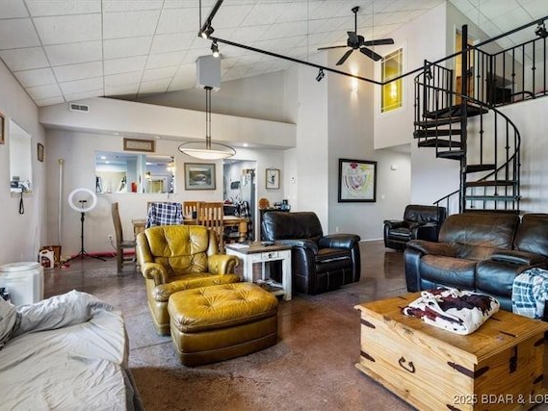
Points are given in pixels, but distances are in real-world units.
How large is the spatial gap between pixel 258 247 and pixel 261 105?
5.50m

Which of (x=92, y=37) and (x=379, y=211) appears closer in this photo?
(x=92, y=37)

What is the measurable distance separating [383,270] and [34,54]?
5.32 metres

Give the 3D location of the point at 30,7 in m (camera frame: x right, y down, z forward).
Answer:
(-2.01, -1.64, 2.68)

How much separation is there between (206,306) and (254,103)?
6.65m

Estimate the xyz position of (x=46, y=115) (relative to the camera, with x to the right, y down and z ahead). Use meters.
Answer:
(-3.79, -1.50, 5.41)

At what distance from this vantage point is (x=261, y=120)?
24.7 feet

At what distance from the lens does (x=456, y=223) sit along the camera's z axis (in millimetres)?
3982

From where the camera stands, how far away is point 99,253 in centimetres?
639

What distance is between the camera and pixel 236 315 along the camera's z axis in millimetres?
2272

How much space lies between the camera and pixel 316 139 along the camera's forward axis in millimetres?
7604

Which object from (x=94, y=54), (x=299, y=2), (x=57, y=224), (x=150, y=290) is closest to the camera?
(x=150, y=290)

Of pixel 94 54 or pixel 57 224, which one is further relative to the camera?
pixel 57 224

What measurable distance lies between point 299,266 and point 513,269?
6.91 feet

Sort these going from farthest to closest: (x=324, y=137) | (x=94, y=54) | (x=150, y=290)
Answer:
(x=324, y=137) → (x=94, y=54) → (x=150, y=290)

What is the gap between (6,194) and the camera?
144 inches

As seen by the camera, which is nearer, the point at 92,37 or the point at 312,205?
the point at 92,37

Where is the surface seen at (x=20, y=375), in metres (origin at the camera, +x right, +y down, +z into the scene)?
(-1.06, 0.71, 1.36)

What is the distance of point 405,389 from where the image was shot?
1.81 m

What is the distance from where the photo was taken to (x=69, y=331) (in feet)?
5.85

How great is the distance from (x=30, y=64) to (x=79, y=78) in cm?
87

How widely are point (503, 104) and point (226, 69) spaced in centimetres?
534

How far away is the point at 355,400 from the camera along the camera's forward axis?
1.85 meters
